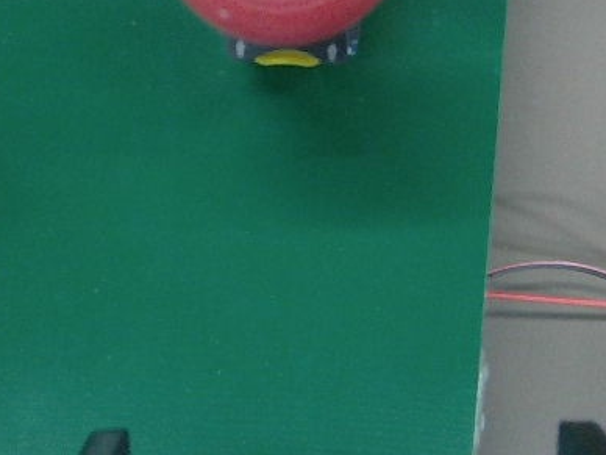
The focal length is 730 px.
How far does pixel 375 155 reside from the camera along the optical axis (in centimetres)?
17.9

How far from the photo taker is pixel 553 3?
0.244m

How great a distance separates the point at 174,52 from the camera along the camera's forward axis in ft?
0.569

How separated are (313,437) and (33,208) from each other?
0.305 feet

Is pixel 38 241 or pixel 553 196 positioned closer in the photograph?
pixel 38 241

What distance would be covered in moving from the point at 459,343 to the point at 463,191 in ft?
0.129

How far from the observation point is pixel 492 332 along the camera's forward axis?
0.267 m

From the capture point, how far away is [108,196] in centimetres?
18.0

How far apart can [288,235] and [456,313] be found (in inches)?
1.87

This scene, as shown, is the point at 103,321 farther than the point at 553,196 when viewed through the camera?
No

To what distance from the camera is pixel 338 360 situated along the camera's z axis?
0.624 ft

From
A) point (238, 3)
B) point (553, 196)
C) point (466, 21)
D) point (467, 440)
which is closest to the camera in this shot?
point (238, 3)

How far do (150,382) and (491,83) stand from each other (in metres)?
0.114

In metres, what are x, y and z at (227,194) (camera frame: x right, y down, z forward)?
(-0.019, -0.008, 0.181)

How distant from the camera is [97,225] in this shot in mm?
182

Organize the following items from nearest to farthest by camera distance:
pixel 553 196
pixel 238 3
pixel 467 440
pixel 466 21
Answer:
pixel 238 3 → pixel 466 21 → pixel 467 440 → pixel 553 196

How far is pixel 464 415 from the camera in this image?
7.62 inches

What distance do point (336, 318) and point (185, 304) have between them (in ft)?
0.127

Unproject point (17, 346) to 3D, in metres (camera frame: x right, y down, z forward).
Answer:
(-0.073, 0.030, 0.187)

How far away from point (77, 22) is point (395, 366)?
0.385 feet

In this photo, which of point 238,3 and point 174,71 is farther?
point 174,71

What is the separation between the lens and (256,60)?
0.170m

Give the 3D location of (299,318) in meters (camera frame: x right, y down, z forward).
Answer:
(-0.001, 0.023, 0.188)
